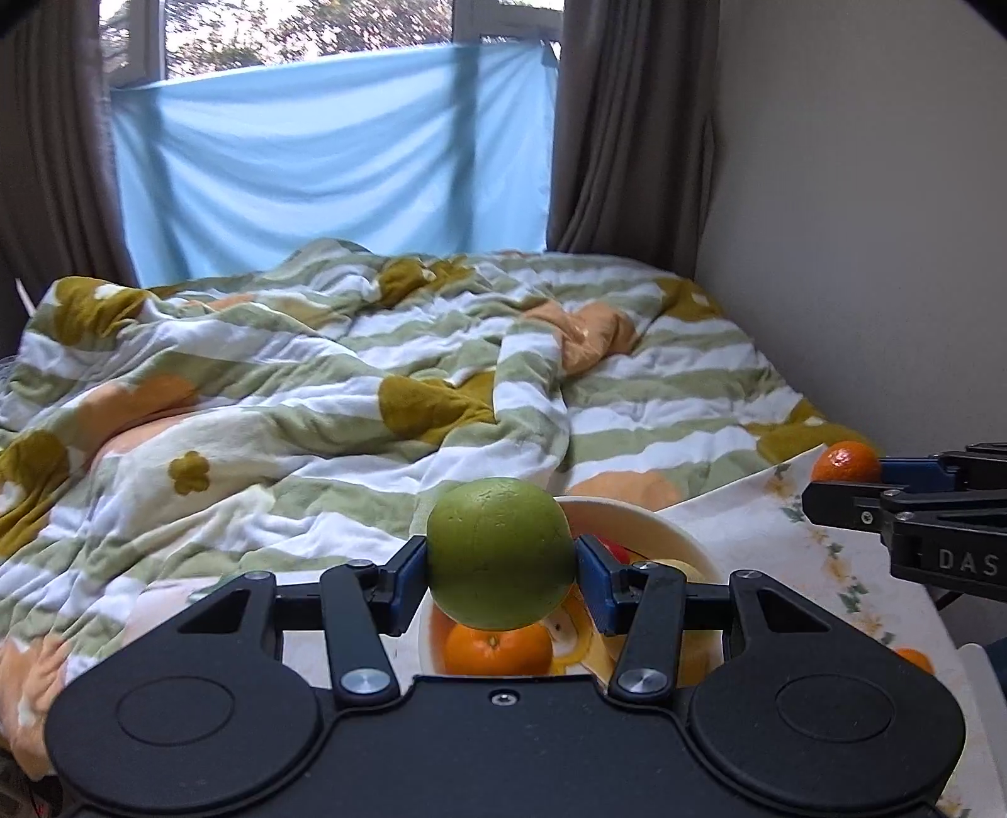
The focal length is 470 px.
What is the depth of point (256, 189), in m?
1.055
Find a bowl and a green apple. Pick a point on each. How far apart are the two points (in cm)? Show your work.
Bowl: pixel (637, 529), depth ≈ 30.8 cm
Green apple: pixel (501, 564), depth ≈ 12.3 cm
Difference across the image ≈ 9.6 cm
Depth difference = 30.8 − 12.3 = 18.5 cm
Distance = √(difference across the image² + depth difference²) = √(9.6² + 18.5²) = 20.8 cm
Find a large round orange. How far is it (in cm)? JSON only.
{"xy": [522, 651], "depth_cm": 22.0}
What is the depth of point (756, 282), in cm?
101.0
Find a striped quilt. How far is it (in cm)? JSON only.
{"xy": [284, 418], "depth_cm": 61.2}
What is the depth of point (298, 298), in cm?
84.6
